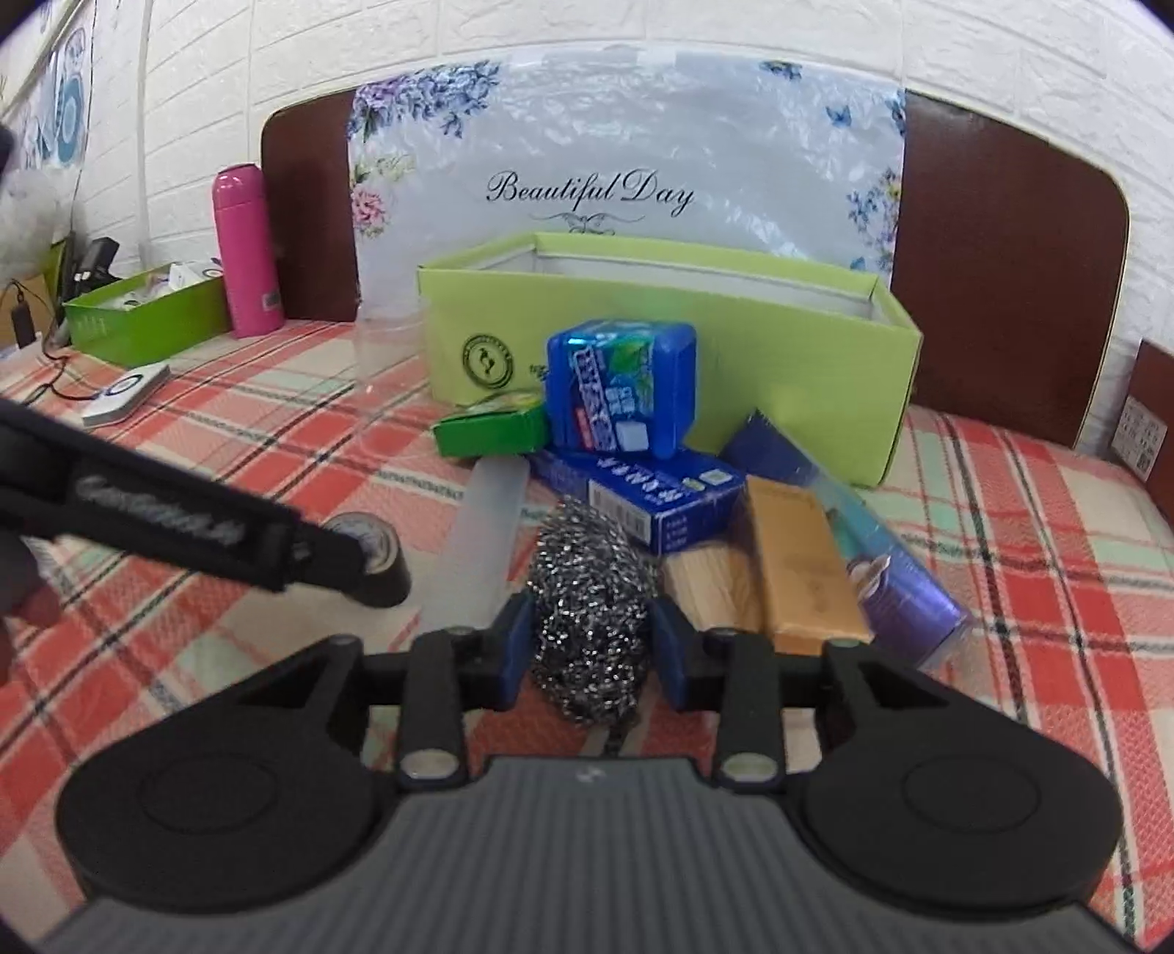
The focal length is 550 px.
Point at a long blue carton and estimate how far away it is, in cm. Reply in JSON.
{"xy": [646, 492], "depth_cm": 20.8}
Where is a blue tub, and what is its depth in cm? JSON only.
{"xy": [621, 390], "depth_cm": 22.4}
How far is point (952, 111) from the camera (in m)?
0.258
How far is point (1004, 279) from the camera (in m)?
0.300
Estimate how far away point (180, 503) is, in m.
0.083
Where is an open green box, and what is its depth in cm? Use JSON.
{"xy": [808, 368], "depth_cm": 24.3}
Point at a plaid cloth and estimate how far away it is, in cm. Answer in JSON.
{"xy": [1028, 514], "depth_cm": 24.2}
